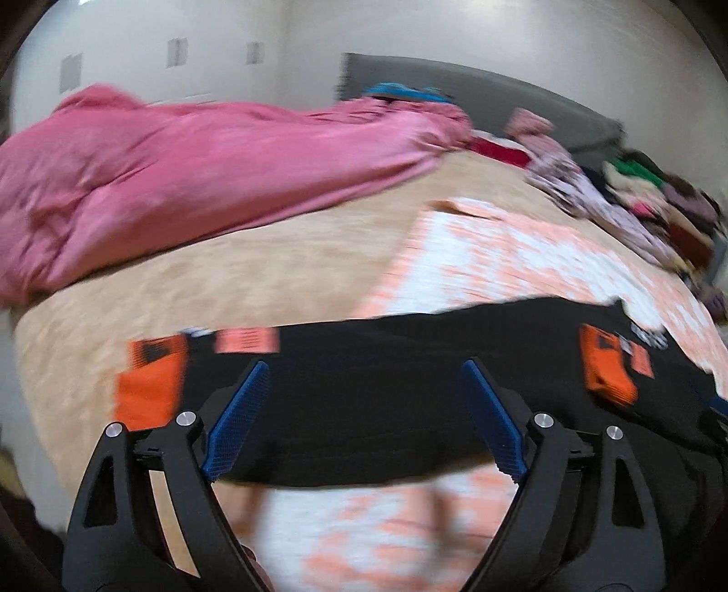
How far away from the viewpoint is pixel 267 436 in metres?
0.14

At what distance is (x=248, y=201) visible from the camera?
1.194ft

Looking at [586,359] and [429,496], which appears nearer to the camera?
[429,496]

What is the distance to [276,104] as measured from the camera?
7.065 ft

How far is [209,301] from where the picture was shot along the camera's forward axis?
248mm

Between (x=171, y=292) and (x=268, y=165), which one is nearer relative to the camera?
(x=171, y=292)

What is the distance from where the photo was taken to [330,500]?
4.80 inches

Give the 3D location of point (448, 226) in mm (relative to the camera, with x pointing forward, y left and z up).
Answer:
(430, -137, 102)

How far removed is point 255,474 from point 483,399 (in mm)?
129

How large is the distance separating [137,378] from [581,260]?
2.092 ft

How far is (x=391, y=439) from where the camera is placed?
14.7 cm

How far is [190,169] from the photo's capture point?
31.1cm

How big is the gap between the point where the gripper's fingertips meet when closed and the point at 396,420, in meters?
0.06

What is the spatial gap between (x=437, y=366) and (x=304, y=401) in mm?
99

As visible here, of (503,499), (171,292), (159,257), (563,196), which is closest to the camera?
(503,499)

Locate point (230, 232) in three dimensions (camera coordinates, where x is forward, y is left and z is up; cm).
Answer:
(36.5, 19.2, 8.4)

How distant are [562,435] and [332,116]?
1214mm

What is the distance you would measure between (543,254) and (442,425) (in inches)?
14.96

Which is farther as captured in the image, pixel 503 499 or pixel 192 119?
pixel 192 119

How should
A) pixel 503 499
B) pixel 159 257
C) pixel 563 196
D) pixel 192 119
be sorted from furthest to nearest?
pixel 563 196 > pixel 192 119 > pixel 159 257 > pixel 503 499

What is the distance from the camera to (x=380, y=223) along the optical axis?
1.380 feet

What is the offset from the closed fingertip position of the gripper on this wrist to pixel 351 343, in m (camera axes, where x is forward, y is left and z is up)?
(0.080, 0.009, -0.005)

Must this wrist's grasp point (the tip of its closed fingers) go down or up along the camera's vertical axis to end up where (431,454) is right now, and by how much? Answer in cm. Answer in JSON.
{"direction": "down", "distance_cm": 5.9}

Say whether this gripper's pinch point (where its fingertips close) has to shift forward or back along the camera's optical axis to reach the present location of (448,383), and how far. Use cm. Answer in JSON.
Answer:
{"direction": "forward", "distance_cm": 5.4}

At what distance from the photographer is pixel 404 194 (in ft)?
1.86

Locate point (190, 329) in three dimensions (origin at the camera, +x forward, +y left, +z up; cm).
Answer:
(21.5, 15.5, -3.6)

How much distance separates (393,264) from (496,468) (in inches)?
9.22
